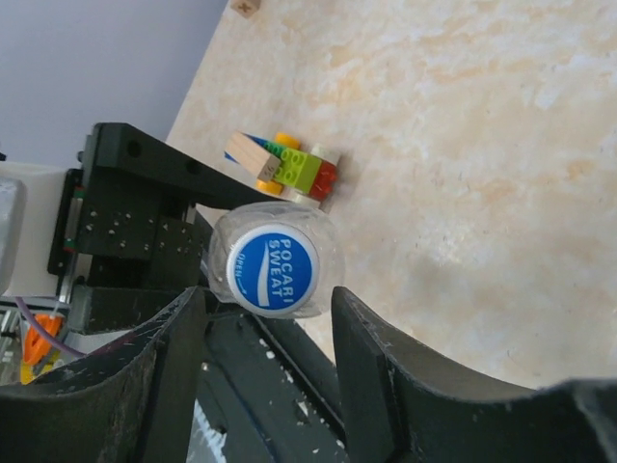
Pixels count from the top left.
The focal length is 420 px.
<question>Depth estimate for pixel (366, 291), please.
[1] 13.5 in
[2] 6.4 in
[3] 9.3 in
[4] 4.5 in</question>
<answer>[1]</answer>
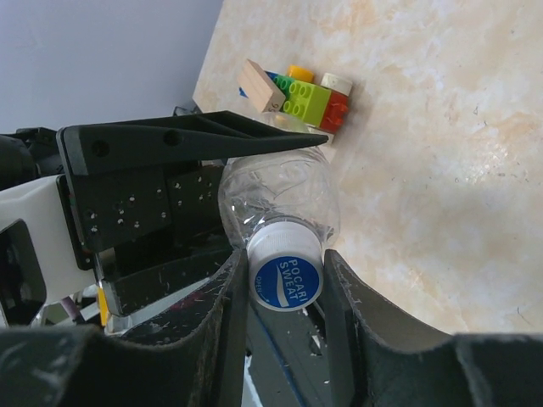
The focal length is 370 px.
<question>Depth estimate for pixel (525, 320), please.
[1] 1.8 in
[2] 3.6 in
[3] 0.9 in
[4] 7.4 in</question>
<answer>[4]</answer>
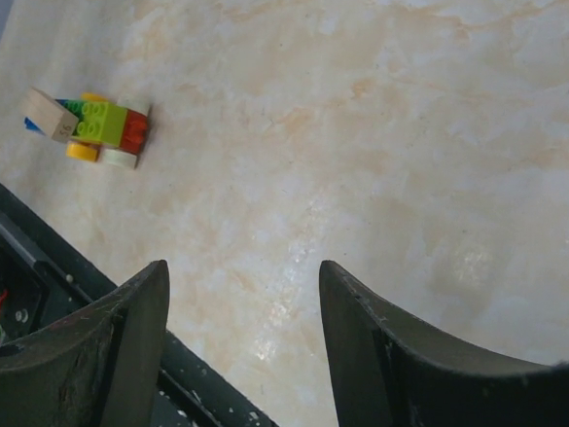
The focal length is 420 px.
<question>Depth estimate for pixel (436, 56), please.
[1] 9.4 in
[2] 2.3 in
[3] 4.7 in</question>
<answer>[1]</answer>
